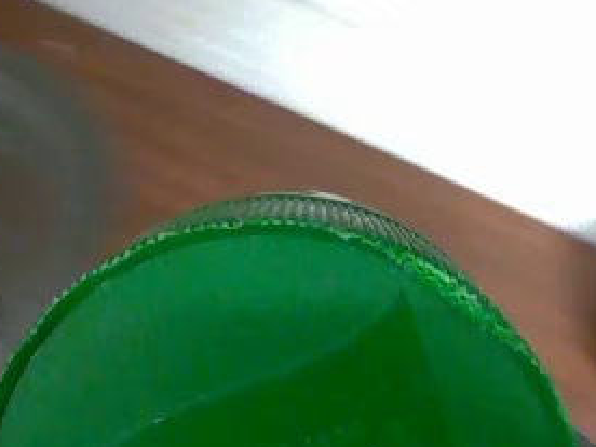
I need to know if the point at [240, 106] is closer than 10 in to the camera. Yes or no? No.
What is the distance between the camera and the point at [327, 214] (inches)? The camera is 3.1 in from the point at [327, 214].
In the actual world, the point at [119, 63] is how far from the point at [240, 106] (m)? Straight line: 0.120 m.
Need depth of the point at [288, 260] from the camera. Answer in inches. I'd estimate 2.9 in.
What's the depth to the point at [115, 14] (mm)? Roughly 648 mm.
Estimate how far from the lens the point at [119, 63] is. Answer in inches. The depth is 25.5 in.
